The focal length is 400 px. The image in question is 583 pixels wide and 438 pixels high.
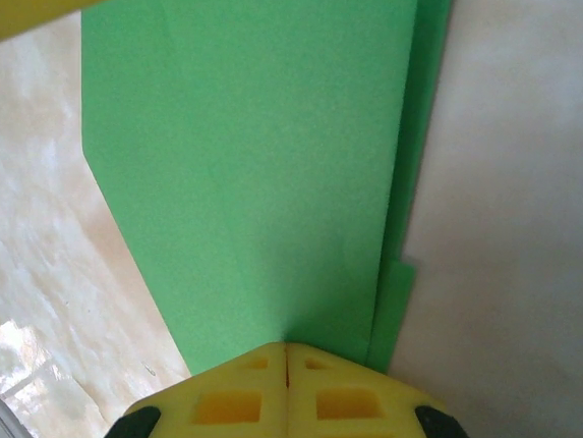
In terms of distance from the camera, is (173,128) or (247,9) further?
(173,128)

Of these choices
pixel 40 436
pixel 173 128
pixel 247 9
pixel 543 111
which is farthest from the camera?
pixel 40 436

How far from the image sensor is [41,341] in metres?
0.183

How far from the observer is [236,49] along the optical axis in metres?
0.080

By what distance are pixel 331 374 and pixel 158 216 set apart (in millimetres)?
63

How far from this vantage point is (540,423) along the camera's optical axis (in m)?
0.066

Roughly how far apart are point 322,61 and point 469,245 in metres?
0.040

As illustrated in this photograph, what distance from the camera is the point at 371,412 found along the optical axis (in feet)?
0.231

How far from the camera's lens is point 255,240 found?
0.091 metres

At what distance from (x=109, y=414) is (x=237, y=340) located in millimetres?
96

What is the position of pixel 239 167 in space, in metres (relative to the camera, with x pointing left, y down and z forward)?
(0.011, -0.011, 0.088)

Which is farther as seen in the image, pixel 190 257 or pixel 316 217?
pixel 190 257

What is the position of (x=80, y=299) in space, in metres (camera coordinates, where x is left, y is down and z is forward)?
(0.080, 0.031, 0.150)

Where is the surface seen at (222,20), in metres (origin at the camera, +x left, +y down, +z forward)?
(0.014, -0.040, 0.080)

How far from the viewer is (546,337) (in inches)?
2.44

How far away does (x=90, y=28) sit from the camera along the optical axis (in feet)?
0.345

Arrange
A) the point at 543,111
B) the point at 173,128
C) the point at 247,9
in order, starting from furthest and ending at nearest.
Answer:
the point at 173,128 → the point at 247,9 → the point at 543,111

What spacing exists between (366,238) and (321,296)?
0.017m

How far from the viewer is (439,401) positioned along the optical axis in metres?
0.068

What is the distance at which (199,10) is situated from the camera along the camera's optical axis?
3.23 inches
